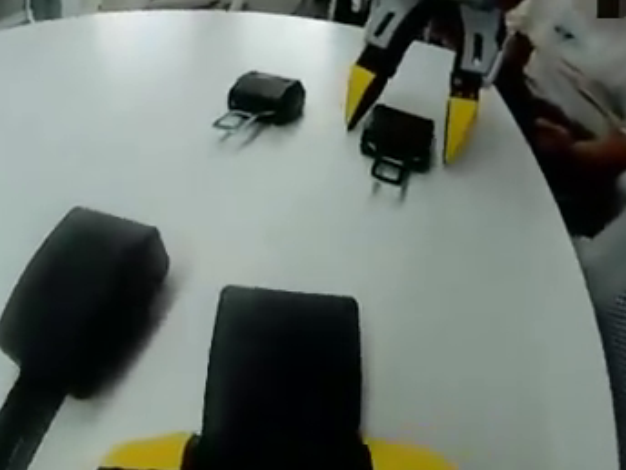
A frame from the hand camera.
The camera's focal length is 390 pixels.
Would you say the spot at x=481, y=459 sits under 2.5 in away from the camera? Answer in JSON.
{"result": false}
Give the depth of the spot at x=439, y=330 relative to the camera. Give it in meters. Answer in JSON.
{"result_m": 0.170}
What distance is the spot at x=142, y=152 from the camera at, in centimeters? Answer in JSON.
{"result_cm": 24.3}
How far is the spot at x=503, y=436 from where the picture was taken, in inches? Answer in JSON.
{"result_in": 5.2}
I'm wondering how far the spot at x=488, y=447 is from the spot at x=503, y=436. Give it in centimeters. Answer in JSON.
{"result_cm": 0.9}
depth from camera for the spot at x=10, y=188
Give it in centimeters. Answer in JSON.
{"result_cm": 20.1}
